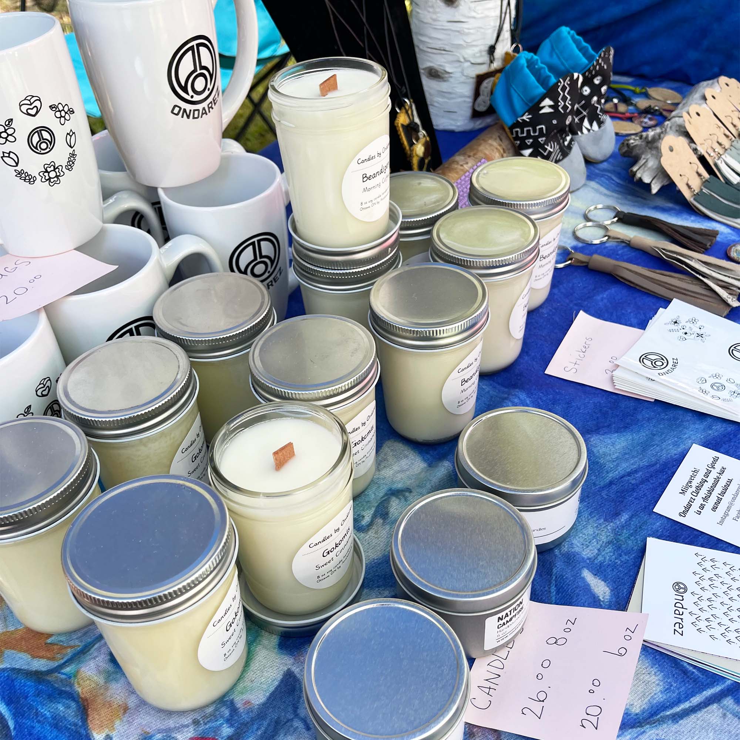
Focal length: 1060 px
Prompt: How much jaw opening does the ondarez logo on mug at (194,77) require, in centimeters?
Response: 2.8 cm.

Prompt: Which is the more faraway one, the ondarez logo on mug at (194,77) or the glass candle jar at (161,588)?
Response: The ondarez logo on mug.

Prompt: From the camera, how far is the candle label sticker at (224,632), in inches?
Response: 19.2 in.

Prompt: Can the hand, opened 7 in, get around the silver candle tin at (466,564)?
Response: Yes.

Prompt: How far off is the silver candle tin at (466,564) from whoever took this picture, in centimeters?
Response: 50.6 cm.

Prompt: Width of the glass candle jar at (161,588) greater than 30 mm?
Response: Yes.

